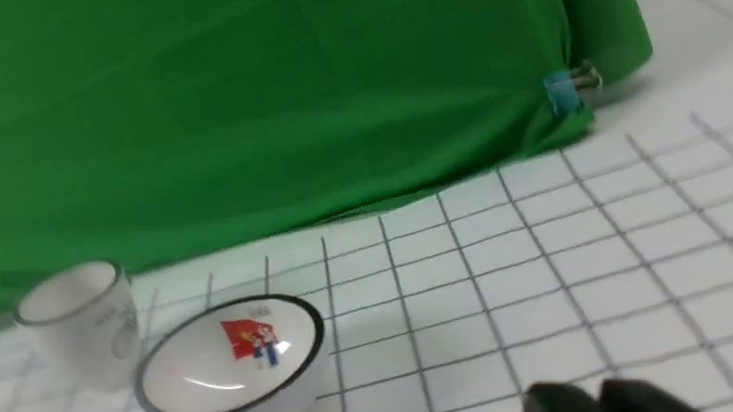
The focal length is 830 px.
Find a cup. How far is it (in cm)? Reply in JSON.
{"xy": [77, 309], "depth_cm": 53.0}
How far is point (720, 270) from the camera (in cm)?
48.0
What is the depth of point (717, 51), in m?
0.712
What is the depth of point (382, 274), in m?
0.595
